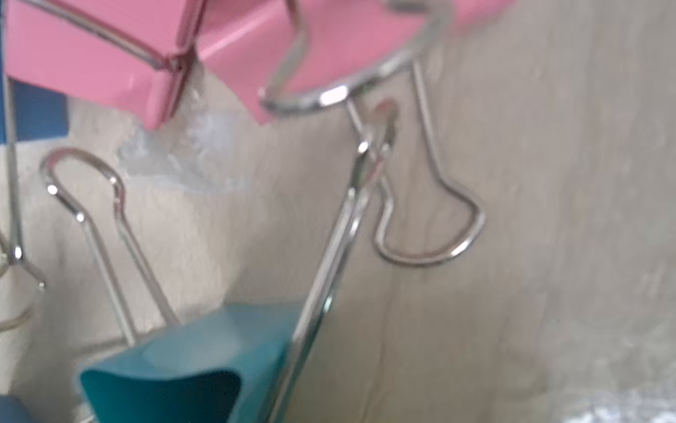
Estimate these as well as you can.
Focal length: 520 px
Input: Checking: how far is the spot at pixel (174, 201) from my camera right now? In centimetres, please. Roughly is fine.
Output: 12 centimetres
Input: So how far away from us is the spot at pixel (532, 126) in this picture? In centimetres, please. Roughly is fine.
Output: 10 centimetres
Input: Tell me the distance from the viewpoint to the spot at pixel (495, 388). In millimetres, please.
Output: 105 millimetres
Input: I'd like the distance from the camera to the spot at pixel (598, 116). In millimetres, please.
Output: 103 millimetres
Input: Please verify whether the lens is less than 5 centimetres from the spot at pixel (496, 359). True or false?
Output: False
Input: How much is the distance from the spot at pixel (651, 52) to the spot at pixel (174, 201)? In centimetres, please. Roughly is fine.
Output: 10 centimetres
